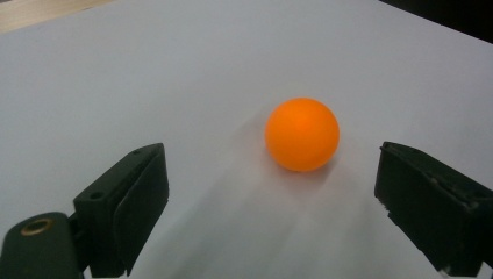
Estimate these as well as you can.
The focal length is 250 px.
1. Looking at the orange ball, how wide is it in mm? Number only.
37
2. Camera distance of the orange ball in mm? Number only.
121
